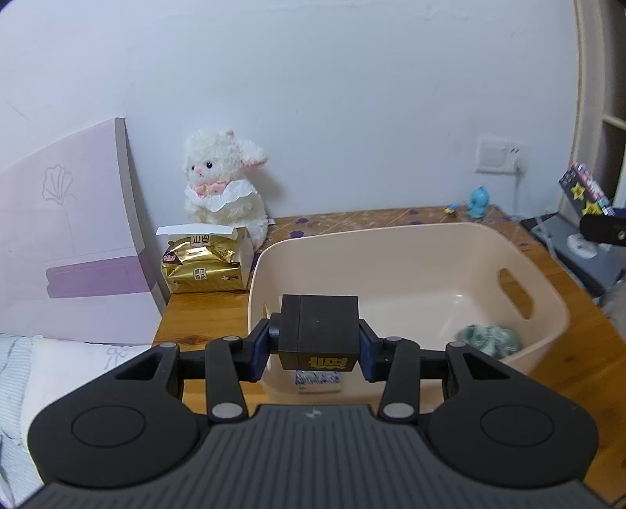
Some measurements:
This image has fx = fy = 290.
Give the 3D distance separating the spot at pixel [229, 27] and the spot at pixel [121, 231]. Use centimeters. 46.3 cm
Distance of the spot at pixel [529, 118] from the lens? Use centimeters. 53.8 cm
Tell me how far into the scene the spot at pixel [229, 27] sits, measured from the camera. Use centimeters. 40.8 cm
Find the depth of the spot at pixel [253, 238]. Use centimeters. 51.1 cm
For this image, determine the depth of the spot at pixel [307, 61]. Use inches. 18.3 in
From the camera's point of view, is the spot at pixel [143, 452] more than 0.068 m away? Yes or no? no
